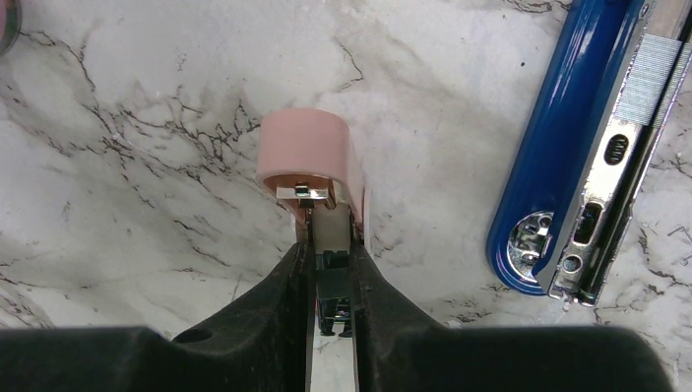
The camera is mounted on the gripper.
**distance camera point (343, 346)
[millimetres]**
186 millimeters.

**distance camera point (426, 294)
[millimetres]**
174 millimeters.

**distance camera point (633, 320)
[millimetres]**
166 millimeters.

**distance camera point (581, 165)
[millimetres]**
132 millimeters.

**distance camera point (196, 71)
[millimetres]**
162 millimeters.

